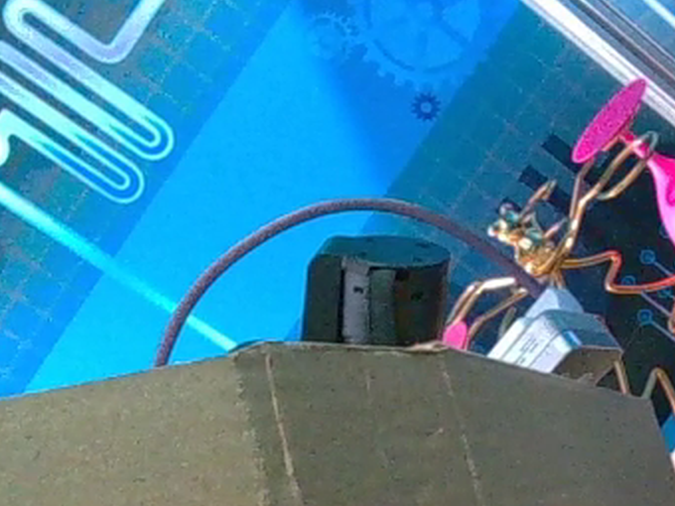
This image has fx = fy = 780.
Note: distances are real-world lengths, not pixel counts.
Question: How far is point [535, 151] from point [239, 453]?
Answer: about 786 millimetres

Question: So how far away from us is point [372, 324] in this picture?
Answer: about 381 millimetres

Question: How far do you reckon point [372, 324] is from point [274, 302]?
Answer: about 470 millimetres

